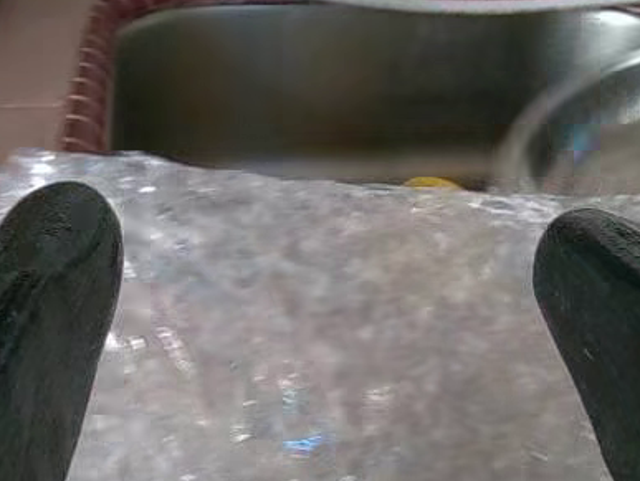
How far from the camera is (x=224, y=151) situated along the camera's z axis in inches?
18.78

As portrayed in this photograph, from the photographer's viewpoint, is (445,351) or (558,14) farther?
(558,14)

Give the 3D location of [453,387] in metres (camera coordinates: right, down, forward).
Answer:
(0.024, 0.026, 0.121)

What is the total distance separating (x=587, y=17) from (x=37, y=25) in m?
0.379

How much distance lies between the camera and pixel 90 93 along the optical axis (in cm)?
28.7

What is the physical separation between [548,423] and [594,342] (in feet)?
0.111

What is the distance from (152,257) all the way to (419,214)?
0.058 meters

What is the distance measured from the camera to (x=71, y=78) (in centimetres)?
29.7

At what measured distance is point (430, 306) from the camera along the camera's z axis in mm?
131

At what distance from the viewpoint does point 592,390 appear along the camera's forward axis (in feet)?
0.299

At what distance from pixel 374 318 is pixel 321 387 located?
17mm

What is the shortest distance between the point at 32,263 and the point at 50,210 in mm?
16

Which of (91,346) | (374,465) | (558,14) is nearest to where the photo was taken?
(91,346)

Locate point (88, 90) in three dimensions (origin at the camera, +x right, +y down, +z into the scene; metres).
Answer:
(-0.103, -0.067, 0.289)

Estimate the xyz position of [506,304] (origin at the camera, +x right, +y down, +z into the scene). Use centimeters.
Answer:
(3.7, 1.2, 13.4)

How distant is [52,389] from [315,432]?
0.172ft

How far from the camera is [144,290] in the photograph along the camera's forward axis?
117mm

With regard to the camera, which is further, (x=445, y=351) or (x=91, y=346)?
(x=445, y=351)

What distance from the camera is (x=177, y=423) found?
112 millimetres

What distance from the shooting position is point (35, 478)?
0.070m

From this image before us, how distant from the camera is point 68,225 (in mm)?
86

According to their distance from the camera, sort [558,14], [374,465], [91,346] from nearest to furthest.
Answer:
[91,346]
[374,465]
[558,14]

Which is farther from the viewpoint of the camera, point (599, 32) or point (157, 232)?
point (599, 32)
